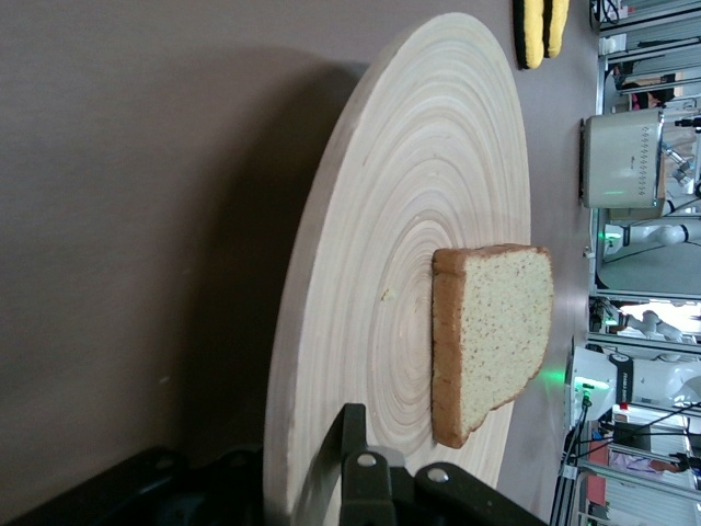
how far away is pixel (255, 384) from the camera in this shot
15.1 cm

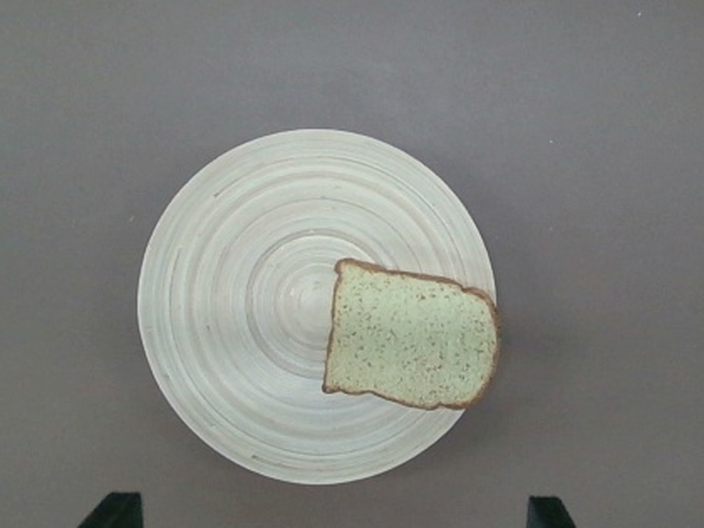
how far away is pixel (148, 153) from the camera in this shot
57.7 cm

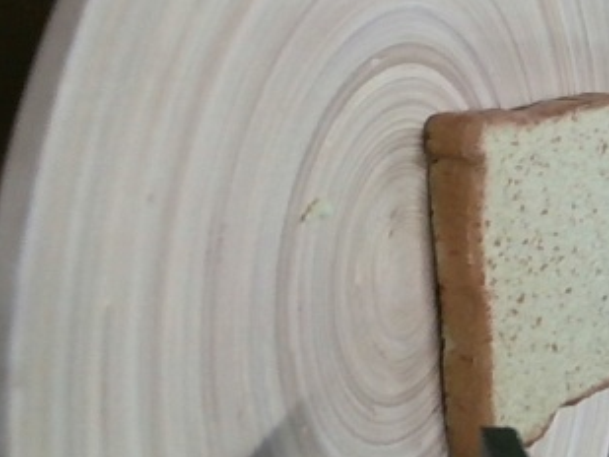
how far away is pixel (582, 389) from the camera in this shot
26.2 cm

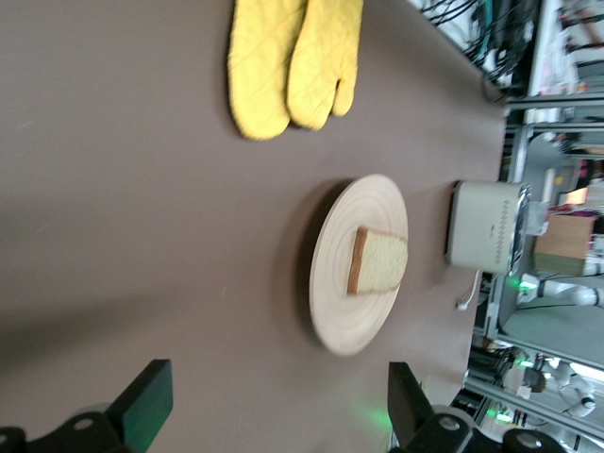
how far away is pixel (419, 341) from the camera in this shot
101.6 cm

